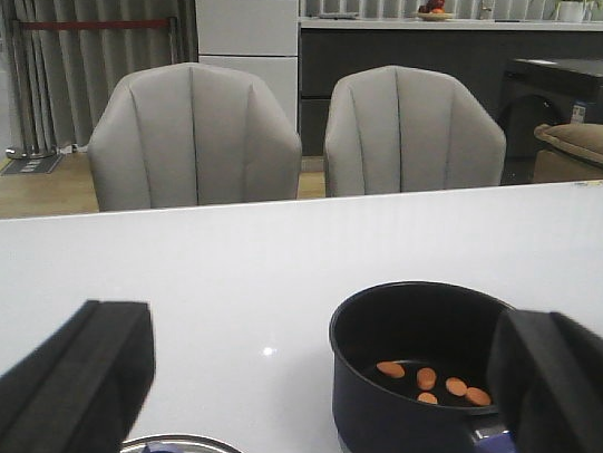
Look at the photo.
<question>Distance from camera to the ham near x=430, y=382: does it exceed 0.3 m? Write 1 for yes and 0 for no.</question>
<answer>1</answer>
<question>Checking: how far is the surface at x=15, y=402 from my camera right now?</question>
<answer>0.077 m</answer>
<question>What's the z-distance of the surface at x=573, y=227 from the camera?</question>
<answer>0.858 m</answer>
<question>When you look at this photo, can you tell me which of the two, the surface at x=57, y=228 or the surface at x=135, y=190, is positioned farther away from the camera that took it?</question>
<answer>The surface at x=135, y=190</answer>
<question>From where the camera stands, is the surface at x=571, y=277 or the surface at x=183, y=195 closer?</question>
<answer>The surface at x=571, y=277</answer>
